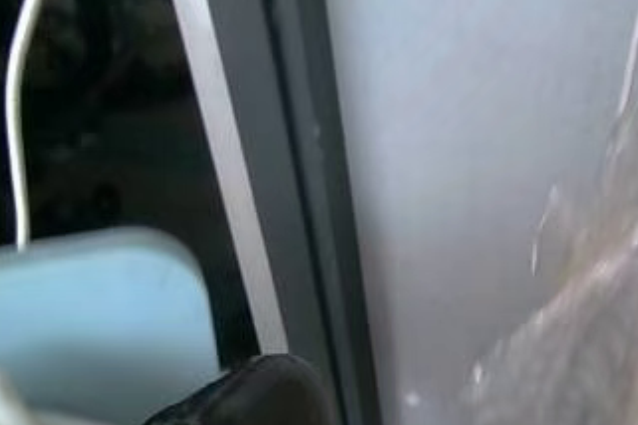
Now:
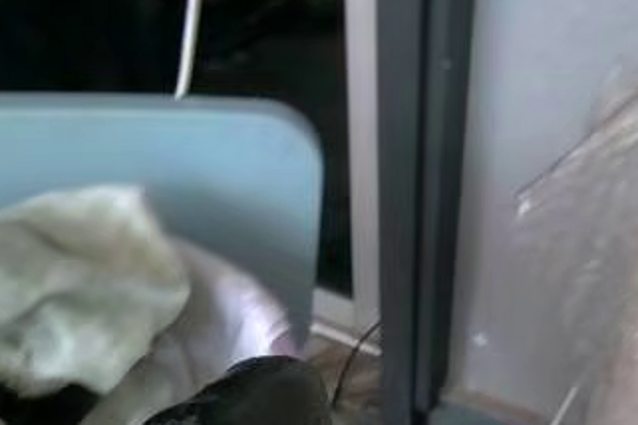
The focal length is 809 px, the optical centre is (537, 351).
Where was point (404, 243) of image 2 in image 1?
[311, 319]
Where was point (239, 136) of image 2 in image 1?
[102, 278]
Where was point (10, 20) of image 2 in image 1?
out of view
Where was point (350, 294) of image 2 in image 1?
hidden
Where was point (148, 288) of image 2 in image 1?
out of view
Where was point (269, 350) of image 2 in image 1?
out of view
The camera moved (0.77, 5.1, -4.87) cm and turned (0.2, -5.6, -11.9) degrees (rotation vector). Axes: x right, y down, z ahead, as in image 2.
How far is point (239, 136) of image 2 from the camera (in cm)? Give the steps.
Same point in image 1: (102, 278)
Lens distortion: small
Without the rotation = (102, 278) rotated by (-0.2, 5.6, 11.9) degrees = (221, 208)
Disparity in y = 208 - 136 = 72 px
Pixels from centre = 208 - 351 = -143 px
Depth = (focal length × move down - pixels from centre × move ahead) / disparity = (809 × 5.1 - (-143) × (-4.87)) / 72 = (4125.9 - 696.41) / 72 = 3429.49 / 72 = 47.6 cm
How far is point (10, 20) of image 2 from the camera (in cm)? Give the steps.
Same point in image 1: out of view, so can't triangulate
Depth by eye ≈ 104.4 cm
